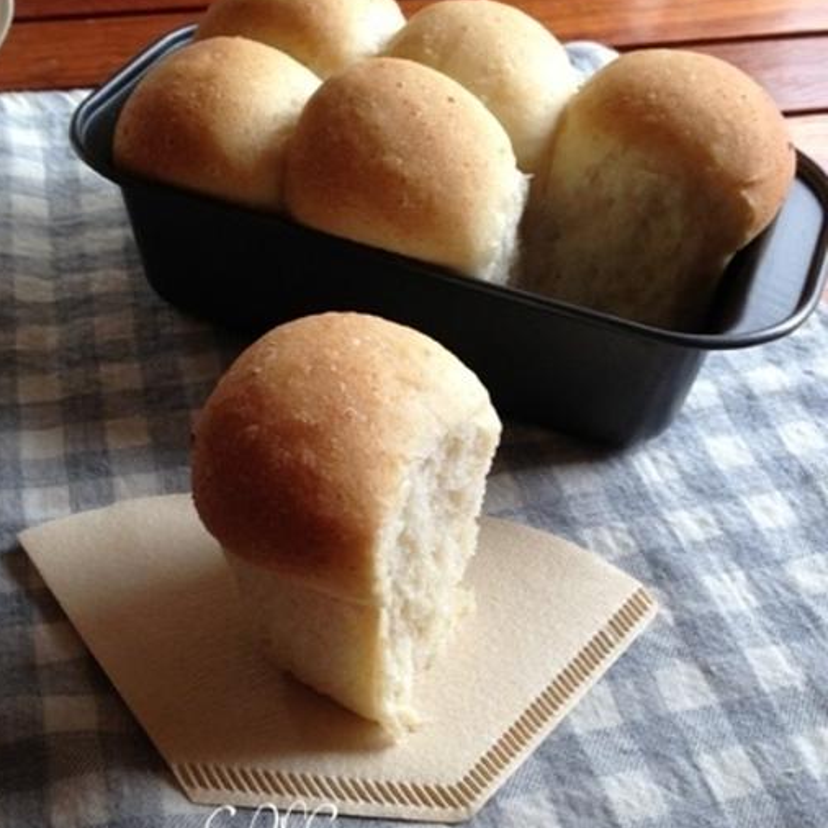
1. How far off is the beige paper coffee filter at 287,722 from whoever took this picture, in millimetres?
432
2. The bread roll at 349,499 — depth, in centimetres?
40.2
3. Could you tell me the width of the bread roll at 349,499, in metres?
0.062
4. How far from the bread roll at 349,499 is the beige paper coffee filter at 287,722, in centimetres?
6.1
